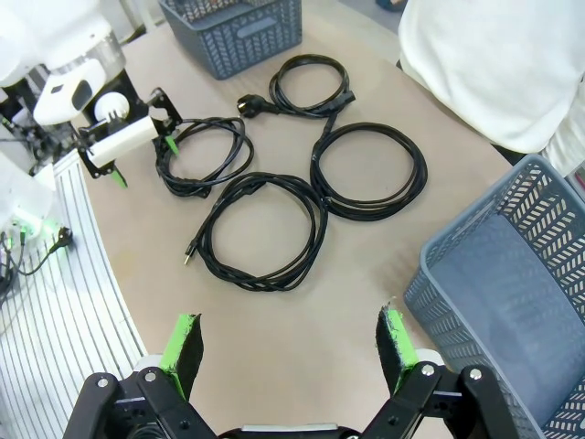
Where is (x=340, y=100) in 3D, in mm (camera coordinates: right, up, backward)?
(76, 198, -488)

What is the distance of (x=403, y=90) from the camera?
0.528m

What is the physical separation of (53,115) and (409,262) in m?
0.443

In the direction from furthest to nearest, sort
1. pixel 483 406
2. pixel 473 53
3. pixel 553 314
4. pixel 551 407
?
pixel 473 53, pixel 553 314, pixel 551 407, pixel 483 406

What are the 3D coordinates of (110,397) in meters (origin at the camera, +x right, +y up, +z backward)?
(-0.056, -0.053, -0.082)

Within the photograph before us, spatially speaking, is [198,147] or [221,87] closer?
[198,147]

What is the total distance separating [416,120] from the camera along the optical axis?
0.496m

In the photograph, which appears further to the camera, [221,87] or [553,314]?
[221,87]

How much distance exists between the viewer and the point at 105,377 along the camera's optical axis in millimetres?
89

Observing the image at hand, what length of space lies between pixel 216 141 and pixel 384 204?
28.2 centimetres

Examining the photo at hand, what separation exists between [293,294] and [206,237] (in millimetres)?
140

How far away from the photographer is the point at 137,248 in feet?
1.473

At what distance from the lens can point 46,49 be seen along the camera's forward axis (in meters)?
0.235

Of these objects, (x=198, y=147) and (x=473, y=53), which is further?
(x=198, y=147)

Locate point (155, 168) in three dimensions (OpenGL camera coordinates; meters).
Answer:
(-0.223, 0.095, -0.507)

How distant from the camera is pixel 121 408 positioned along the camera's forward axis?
0.280 feet

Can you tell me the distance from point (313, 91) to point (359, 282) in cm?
33.9

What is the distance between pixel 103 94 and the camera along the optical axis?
0.301 m

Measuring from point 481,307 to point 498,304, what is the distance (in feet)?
0.090

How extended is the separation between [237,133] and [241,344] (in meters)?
0.318

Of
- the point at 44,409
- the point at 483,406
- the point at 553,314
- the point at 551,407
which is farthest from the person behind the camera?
the point at 44,409

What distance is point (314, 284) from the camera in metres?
0.402

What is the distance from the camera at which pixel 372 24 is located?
2.102 metres
